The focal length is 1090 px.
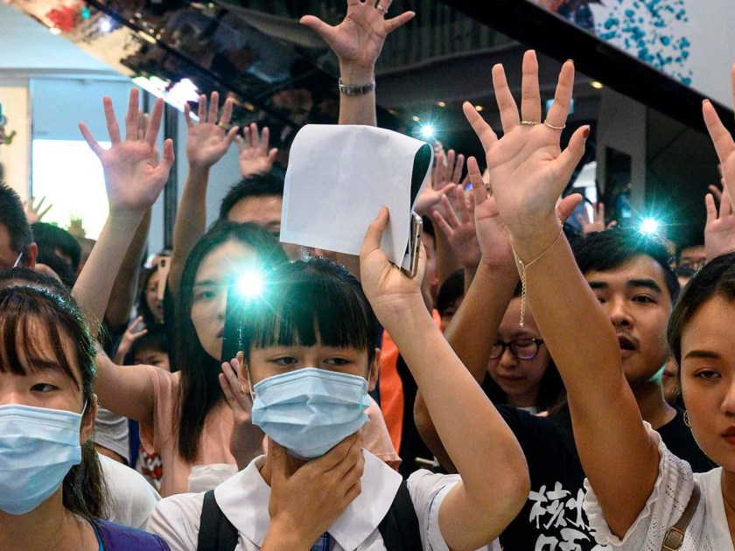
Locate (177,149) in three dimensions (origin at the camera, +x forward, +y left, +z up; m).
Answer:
(8.32, 1.46, 0.97)

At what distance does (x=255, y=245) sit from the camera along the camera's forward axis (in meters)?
2.46

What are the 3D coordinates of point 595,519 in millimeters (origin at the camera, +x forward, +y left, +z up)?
(1725, -361, -386)

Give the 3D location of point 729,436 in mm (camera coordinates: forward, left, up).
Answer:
(1642, -545, -243)

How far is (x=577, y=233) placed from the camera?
3.46m

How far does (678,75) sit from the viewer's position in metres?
4.26

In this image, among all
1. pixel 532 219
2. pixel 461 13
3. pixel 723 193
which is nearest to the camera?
pixel 532 219

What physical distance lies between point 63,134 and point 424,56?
509cm

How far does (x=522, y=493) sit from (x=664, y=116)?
10.2 ft

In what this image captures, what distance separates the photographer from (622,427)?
5.45ft

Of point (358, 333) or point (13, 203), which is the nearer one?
point (358, 333)

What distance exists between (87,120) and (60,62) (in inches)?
20.0

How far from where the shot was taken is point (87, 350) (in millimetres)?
1763

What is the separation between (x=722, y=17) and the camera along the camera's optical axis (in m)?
4.17

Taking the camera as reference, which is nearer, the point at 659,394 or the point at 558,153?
the point at 558,153

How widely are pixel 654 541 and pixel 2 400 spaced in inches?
40.0

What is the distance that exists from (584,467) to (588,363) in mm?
182

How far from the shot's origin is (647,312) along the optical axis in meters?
2.37

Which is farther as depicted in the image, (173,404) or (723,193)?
(723,193)

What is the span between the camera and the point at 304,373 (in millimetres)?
1705

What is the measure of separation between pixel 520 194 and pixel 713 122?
0.94ft

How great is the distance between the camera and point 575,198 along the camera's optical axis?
70.2 inches

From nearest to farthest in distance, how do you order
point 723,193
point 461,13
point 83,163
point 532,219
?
point 532,219, point 723,193, point 461,13, point 83,163
